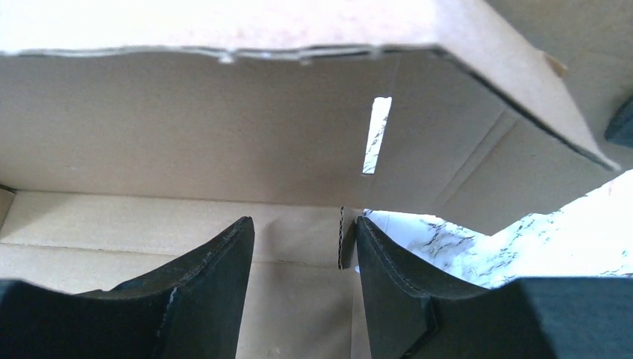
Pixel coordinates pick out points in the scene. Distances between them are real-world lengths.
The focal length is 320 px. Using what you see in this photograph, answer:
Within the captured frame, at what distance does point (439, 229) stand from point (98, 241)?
0.178 meters

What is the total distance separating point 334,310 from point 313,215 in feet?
0.157

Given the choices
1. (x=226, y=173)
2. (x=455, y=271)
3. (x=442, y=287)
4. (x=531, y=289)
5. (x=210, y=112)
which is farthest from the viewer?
(x=455, y=271)

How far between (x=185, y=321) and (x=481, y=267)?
143 millimetres

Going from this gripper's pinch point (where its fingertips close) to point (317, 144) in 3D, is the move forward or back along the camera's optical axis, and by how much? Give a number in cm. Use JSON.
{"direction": "back", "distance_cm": 3.9}

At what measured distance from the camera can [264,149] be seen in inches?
4.63

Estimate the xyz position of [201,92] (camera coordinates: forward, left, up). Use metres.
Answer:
(0.089, 0.032, 0.025)

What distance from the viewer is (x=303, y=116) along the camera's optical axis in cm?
9.6

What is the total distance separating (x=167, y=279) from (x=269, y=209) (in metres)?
0.091

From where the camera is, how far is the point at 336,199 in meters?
0.158

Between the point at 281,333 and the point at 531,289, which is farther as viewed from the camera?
the point at 281,333

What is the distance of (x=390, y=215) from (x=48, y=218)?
0.185 meters

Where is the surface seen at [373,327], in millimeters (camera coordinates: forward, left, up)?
(104, -17, -46)

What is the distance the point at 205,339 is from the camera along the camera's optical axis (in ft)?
0.277

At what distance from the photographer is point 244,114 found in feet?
0.319

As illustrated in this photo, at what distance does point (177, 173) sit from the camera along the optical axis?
141 mm

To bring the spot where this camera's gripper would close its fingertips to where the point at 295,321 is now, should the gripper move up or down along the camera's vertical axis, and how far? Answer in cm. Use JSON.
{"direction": "down", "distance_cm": 4.8}

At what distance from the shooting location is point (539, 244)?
16.4cm

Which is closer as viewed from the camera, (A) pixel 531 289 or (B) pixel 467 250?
(A) pixel 531 289

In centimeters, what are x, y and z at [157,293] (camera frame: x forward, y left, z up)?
(6.3, 3.2, -2.2)

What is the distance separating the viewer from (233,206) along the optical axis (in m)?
0.168

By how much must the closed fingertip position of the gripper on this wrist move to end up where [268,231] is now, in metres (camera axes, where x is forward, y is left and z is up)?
(0.017, 0.019, -0.006)

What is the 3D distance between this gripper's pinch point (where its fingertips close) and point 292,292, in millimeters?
37

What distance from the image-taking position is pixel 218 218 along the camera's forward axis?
0.547ft

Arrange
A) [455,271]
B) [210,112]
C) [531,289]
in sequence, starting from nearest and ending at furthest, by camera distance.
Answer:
1. [531,289]
2. [210,112]
3. [455,271]

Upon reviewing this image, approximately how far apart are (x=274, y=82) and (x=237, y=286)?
0.245 ft

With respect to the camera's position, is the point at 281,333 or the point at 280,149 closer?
the point at 280,149
